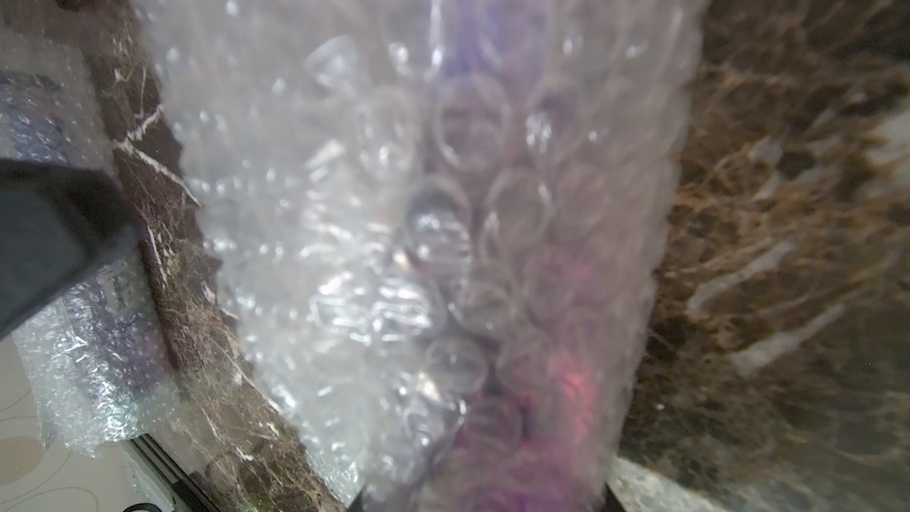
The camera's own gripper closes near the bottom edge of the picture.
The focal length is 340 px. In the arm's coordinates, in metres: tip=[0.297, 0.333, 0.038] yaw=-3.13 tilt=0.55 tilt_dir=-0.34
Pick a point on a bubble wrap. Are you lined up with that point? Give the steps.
Bubble wrap: at (89, 344)
Where the gripper would land: (528, 430)
Error right in the picture ≈ -0.310 m
Error up in the picture ≈ -0.021 m, after correcting for the viewing angle (in raw pixels, the point is above the landing spot)
Picture right, in the arm's axes = (cos(yaw), sin(yaw)) = (cos(-3.13), sin(-3.13)) = (-1.000, -0.012)
Picture up, in the arm's axes = (-sin(yaw), cos(yaw)) = (0.012, -1.000)
Move = error right × picture right + error up × picture up = -0.310 × (-1.000, -0.012) + (-0.021) × (0.012, -1.000) = (0.310, 0.025) m
New position = tip + move = (0.297, 0.333) + (0.310, 0.025) = (0.607, 0.358) m
Distance to move = √(0.310² + 0.025²) = 0.311 m
Lined up (within 0.02 m)? 0.311 ≥ 0.02, so no
